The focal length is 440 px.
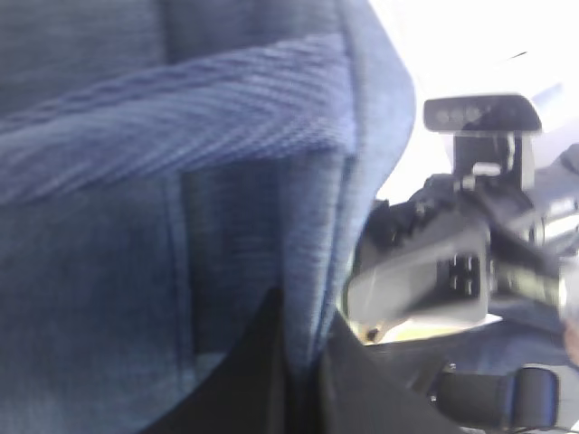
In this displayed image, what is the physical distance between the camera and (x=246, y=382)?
7.5 centimetres

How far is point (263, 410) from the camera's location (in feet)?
0.219

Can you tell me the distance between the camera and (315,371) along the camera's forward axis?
84 millimetres

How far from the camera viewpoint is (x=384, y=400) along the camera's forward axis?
6.9cm

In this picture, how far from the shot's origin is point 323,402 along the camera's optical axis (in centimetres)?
7.0

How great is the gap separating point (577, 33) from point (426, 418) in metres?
0.783

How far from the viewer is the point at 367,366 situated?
80mm

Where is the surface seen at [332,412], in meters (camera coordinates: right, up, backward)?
(0.006, -0.031, -0.066)

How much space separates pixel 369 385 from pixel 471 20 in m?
0.696

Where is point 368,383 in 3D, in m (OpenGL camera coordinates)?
(0.013, -0.030, -0.074)

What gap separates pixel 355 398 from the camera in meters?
0.070

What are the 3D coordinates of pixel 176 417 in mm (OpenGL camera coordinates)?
(-16, -31, -65)

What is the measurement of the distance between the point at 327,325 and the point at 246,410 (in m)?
0.031

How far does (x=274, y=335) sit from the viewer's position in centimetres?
9.1

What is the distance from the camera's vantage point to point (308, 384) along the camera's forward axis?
88mm
